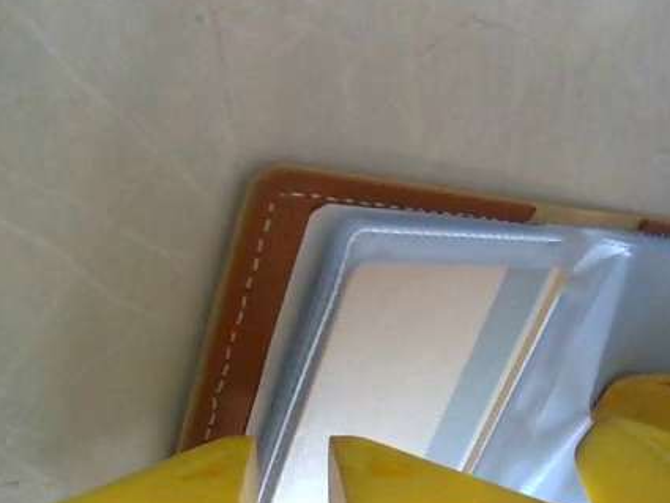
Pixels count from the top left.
> I need to know: is the point at <451, 402> over 3 in from the camera?
yes
> Depth comparison between the point at <500, 174> and the point at <330, 166>: which is farther?
the point at <500, 174>
> Is the point at <506, 117> nearer to the point the photo was taken from than the point at <245, 495>?
no
> If I drew a straight line from the point at <451, 402> to the point at <245, 495>, how long would it be? A rough figure will do.
3 in
> Estimate the distance from the camera to the point at <391, 251>. A rough figure will do.
4 in
> Determine the distance from the point at <391, 251> to the point at <316, 462>. A rough figure will do.
2 in
> Checking: how far is the point at <316, 462> from my camera right now? A rough figure will do.
5 in
